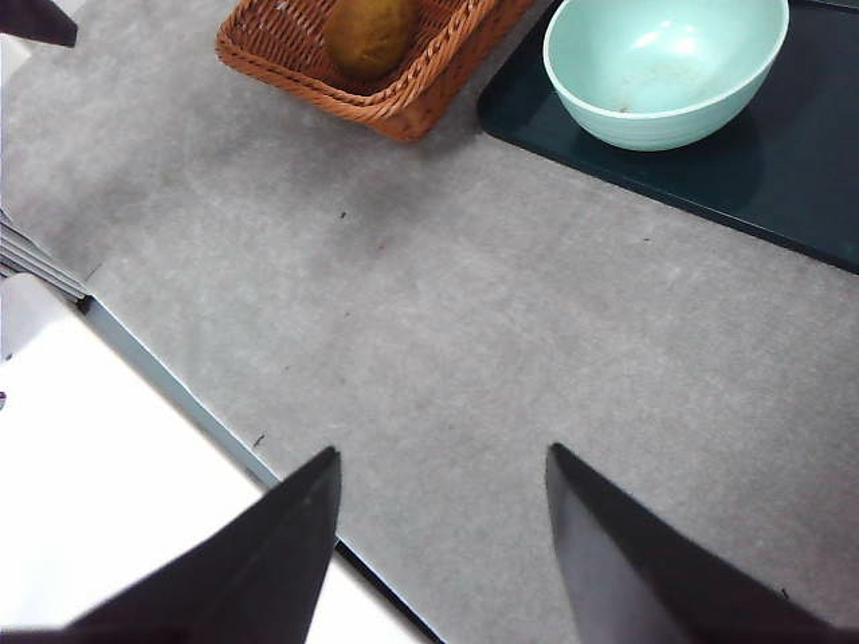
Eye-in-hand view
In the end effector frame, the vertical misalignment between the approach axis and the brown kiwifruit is 105 mm up.
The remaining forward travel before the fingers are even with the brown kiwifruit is 353 mm.
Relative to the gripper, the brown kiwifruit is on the left.
